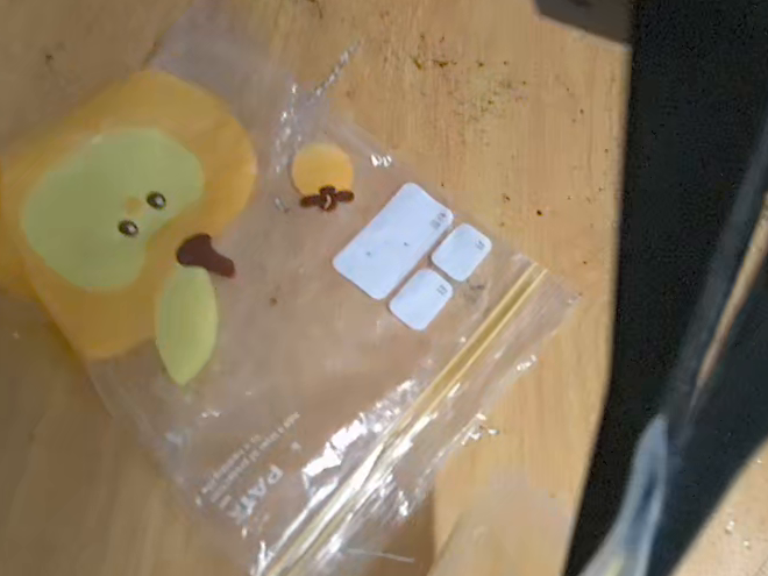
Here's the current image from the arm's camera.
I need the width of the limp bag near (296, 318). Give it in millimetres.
roughly 204 mm
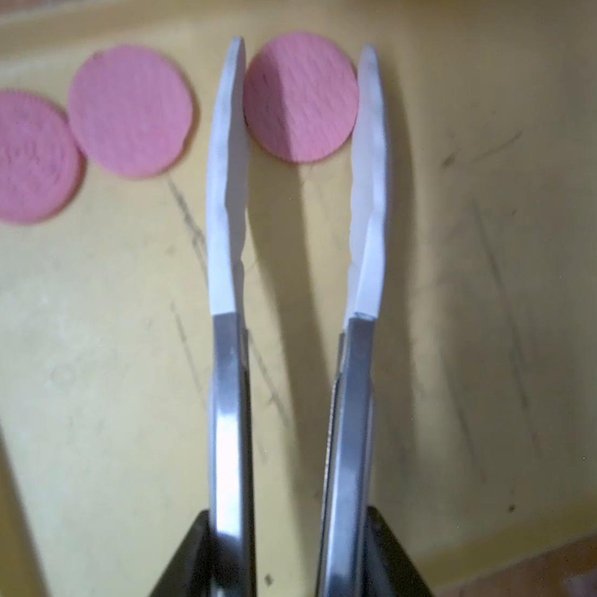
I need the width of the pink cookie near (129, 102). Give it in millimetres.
roughly 43 mm
